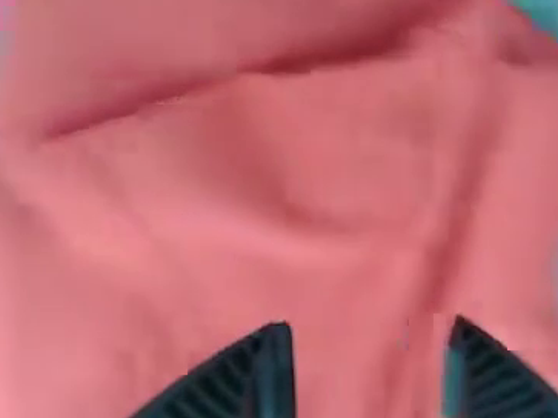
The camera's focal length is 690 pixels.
### Range to pixel (503,192), in centimeters?
16.6

### Range to the red shirt at (229,197), in centimeters?
17.5

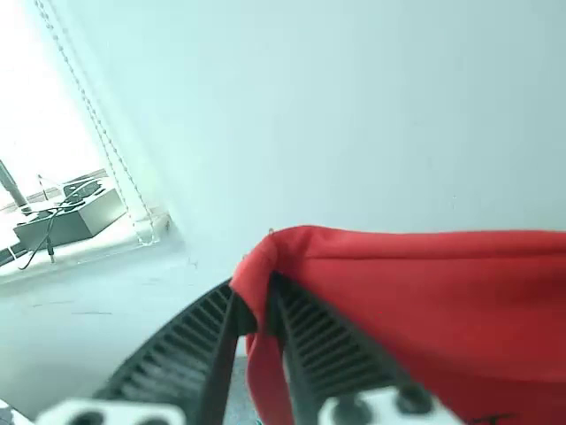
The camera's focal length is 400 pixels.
### Range to the red shirt at (424,302), in centimeters?
13.8

### Range to pixel (355,156), in centimeters?
48.5

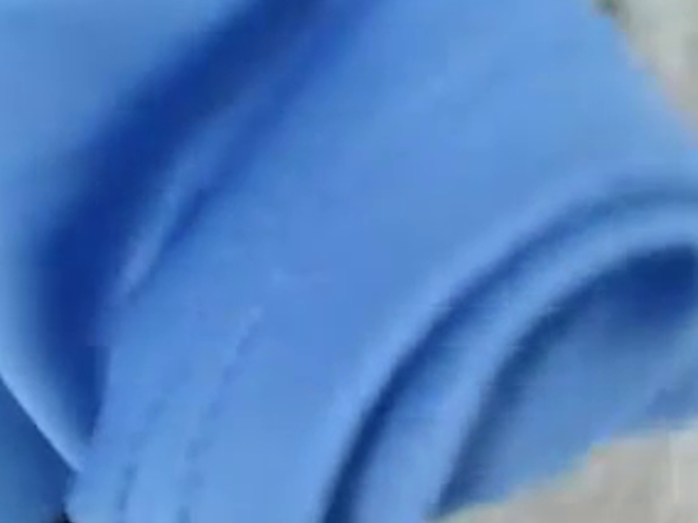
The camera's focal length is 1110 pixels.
### Range to pixel (573,482), in centimeters?
16.7

### Range to pixel (613,497), in centimeters?
16.9

